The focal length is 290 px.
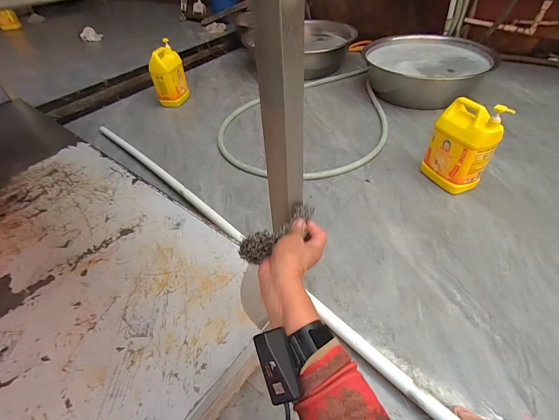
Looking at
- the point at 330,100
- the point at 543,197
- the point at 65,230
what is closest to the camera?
the point at 65,230

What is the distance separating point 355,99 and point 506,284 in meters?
1.277

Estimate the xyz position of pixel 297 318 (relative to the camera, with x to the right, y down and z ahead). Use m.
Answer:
(0.021, 0.126, 0.342)

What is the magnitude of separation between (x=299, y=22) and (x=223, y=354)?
20.86 inches

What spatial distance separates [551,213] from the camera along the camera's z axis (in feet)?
3.395

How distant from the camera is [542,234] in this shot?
0.954 metres

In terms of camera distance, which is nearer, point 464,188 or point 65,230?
point 65,230

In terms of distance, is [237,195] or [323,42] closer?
[237,195]

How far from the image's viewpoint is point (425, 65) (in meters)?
1.677

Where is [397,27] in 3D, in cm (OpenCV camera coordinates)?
(96.2, -148.3, 238.5)

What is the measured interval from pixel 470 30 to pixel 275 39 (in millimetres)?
2565

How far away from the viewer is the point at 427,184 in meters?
1.155

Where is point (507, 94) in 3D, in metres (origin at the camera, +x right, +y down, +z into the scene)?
(1.414, -0.715, 1.818)

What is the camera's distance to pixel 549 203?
1056mm

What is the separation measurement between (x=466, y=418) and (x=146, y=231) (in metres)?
0.825

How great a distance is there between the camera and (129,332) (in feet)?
1.917

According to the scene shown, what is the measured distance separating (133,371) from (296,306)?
1.242ft

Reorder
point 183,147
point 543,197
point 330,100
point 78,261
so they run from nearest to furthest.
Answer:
point 78,261
point 543,197
point 183,147
point 330,100

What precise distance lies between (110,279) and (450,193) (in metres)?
1.146

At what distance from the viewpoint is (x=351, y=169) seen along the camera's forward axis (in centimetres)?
123.8

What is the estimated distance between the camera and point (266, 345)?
0.301 metres

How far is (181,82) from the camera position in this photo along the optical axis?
69.87 inches

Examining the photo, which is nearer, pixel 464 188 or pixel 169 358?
pixel 169 358
